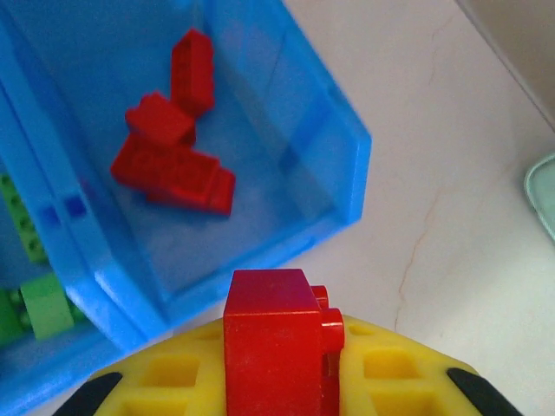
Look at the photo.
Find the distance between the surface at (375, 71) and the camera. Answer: Roughly 14 inches.
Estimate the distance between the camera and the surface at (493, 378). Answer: About 11 inches.
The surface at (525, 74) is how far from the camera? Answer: Depth: 16 inches.
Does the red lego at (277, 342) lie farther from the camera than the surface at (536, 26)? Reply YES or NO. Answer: NO
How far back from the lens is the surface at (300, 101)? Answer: It's about 8 inches away.
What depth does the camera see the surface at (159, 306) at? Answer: About 7 inches from the camera.
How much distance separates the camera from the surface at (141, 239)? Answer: Looks like 10 inches.
